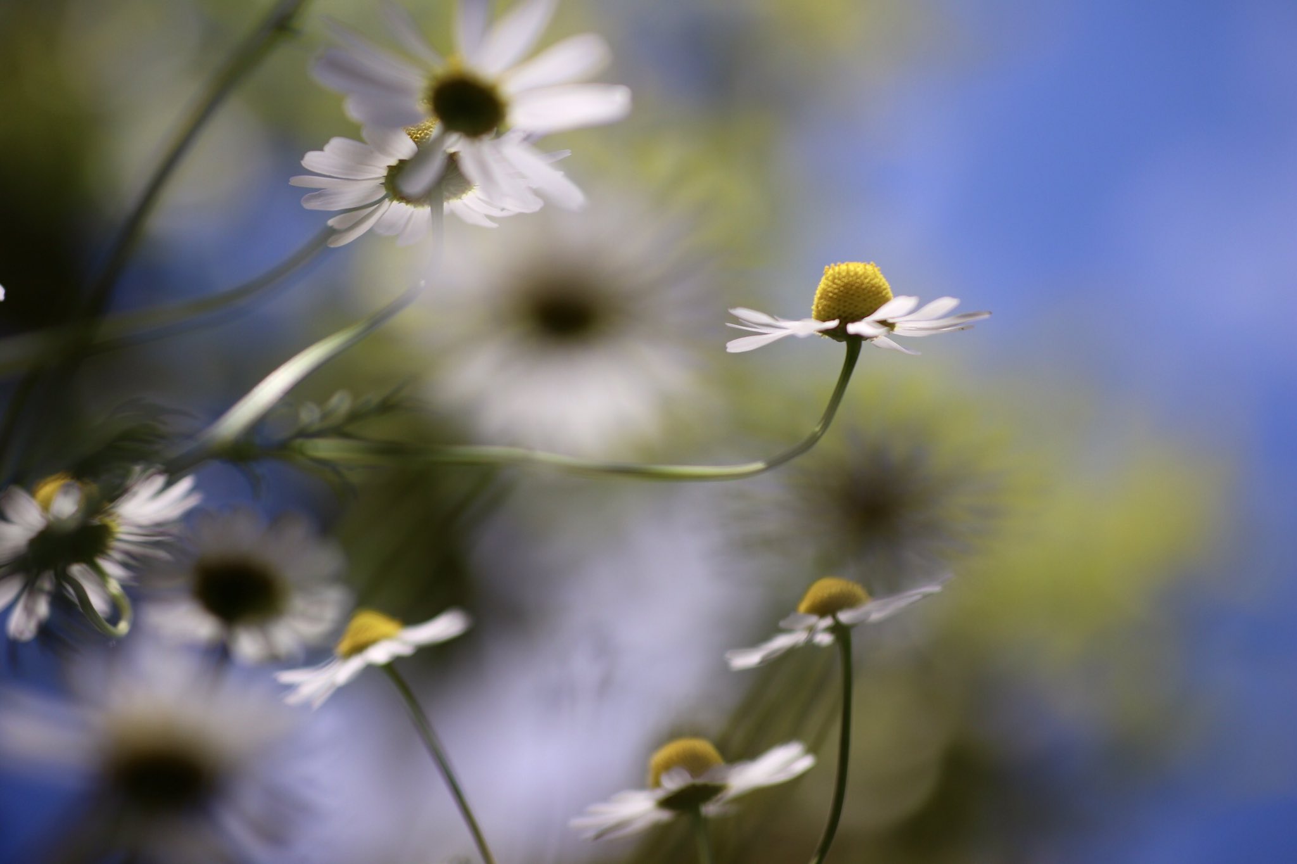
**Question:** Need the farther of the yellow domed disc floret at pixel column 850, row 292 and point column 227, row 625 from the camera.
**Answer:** I think point column 227, row 625.

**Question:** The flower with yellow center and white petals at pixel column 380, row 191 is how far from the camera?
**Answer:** Roughly 4.2 inches from the viewpoint.

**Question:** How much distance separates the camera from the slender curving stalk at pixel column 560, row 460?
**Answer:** 4.0 inches from the camera.

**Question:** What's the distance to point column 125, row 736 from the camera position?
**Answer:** Approximately 5.6 inches.

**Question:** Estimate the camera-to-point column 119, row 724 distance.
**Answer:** Around 5.6 inches.

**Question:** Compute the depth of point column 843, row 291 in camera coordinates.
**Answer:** Depth: 4.9 inches.

